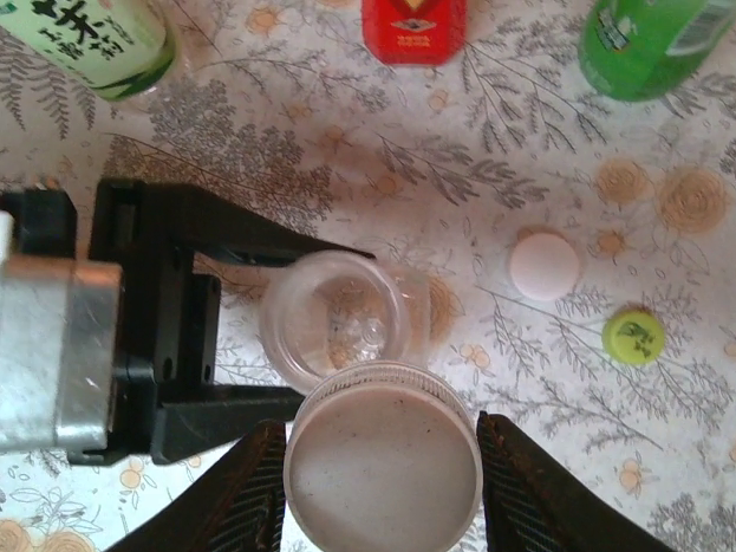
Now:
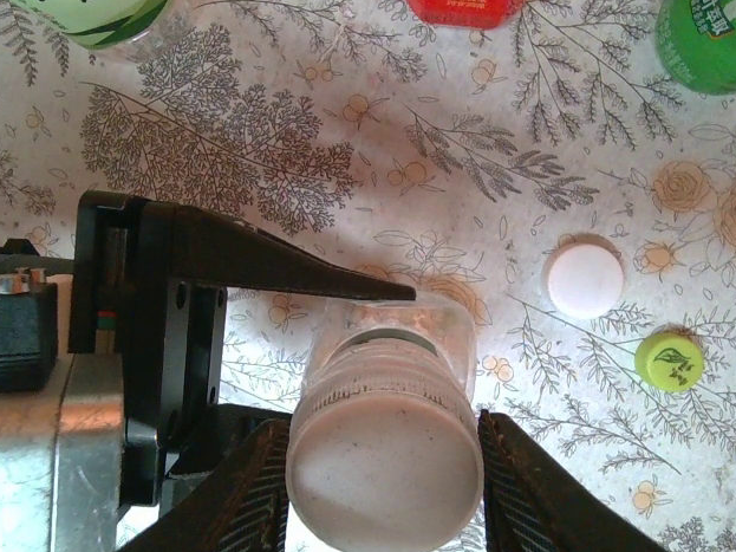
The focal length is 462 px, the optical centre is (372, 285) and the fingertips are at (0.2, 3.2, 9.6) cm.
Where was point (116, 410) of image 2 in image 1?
[116, 272]
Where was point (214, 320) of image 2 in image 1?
[207, 304]
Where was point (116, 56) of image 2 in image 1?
[133, 109]
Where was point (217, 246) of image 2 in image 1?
[208, 209]
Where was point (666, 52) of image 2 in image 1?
[587, 70]
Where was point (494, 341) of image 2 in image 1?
[468, 329]
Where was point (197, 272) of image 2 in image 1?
[190, 232]
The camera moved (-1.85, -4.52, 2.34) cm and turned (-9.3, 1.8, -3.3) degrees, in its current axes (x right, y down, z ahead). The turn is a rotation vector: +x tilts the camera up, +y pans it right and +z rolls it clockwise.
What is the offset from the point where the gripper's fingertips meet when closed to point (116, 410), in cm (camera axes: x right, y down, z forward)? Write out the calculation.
In image 1: (116, 272)
Lens distortion: small
Corrected for the turn = (116, 272) rotated by (9.3, -1.8, 3.3) degrees = (94, 179)
Shift in y = 179 - 410 = -231 px
Pixels from centre = 179 - 285 = -106 px
Depth = (focal length × move down - pixels from centre × move ahead) / shift = (462 × (-4.52) - (-106) × 2.34) / (-231) = (-2088.24 - (-248.04)) / (-231) = -1840.2 / (-231) = 8.0 cm
Right of the camera = (x - centre x) × depth / focal length = (116 - 372) × 8.0 / 462 = -4.4 cm
Down from the camera = (y - centre y) × depth / focal length = (410 - 285) × 8.0 / 462 = 2.2 cm
From the fingertips = (right, down, depth) - fingertips = (-4.4, 2.2, 8.0) - (0.2, 3.2, 9.6) = (-4.6, -1.0, -1.6) cm
If I closed now, would that point be between the fingertips? maybe
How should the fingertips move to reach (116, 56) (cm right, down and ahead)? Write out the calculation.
In image 1: (133, 109)
Lens distortion: small
Corrected for the turn = (133, 109) rotated by (9.3, -1.8, 3.3) degrees = (107, -3)
Shift in y = -3 - 56 = -59 px
Pixels from centre = -3 - 285 = -288 px
Depth = (focal length × move down - pixels from centre × move ahead) / shift = (462 × (-4.52) - (-288) × 2.34) / (-59) = (-2088.24 - (-673.92)) / (-59) = -1414.32 / (-59) = 24.0 cm
Right of the camera ≈ -13.5 cm
Down from the camera ≈ -12.1 cm
From the fingertips = (right, down, depth) - fingertips = (-13.5, -12.1, 24.0) - (0.2, 3.2, 9.6) = (-13.7, -15.3, 14.4) cm
If I closed now, would that point be between the fingertips? no
